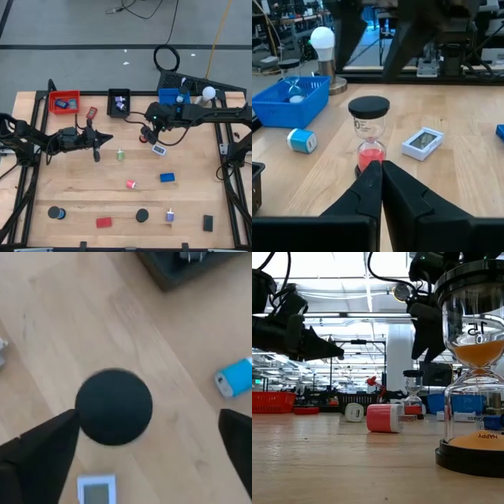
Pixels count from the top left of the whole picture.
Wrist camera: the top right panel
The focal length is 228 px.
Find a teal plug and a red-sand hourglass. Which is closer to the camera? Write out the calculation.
Teal plug: at (302, 140), depth: about 33.3 cm
Red-sand hourglass: at (370, 136), depth: about 25.6 cm
Comparison: 25.6 < 33.3
Answer: red-sand hourglass
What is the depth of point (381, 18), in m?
0.963
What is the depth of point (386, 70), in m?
0.229
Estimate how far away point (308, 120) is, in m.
0.424
